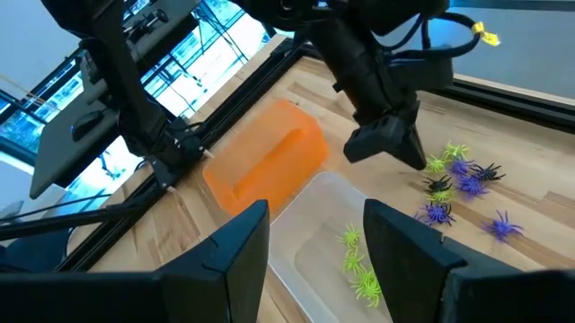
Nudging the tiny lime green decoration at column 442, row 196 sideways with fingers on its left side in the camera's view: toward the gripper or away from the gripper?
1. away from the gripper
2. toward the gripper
1.
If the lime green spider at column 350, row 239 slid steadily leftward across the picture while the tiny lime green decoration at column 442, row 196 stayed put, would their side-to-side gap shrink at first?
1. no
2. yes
1.
